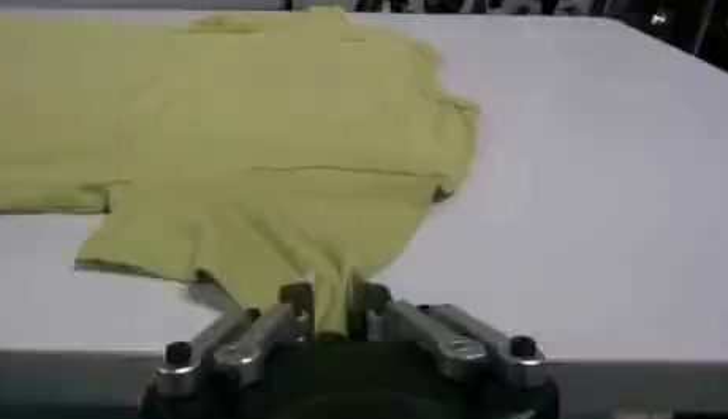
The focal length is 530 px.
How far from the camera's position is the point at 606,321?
232mm

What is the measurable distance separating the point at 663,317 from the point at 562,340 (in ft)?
0.17

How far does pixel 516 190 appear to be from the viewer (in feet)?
1.03

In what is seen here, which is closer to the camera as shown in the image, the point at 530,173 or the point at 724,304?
the point at 724,304

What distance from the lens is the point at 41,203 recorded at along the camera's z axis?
276 millimetres

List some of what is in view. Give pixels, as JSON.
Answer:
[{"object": "cloth", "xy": [204, 124]}]

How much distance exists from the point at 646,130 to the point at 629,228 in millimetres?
132

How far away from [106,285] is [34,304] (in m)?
0.03

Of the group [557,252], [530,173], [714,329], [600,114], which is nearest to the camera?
[714,329]

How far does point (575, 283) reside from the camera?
251 millimetres

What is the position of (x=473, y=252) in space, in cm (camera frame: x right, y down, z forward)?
(5.4, 2.1, 26.5)

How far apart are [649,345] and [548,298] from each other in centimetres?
4.1

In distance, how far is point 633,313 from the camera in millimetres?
236

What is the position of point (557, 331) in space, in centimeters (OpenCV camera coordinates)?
(7.9, 5.0, 22.5)

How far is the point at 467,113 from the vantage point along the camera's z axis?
0.40 m

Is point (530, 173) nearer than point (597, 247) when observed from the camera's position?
No

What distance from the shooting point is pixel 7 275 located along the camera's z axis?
9.02 inches

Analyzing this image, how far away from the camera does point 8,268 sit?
0.23 m
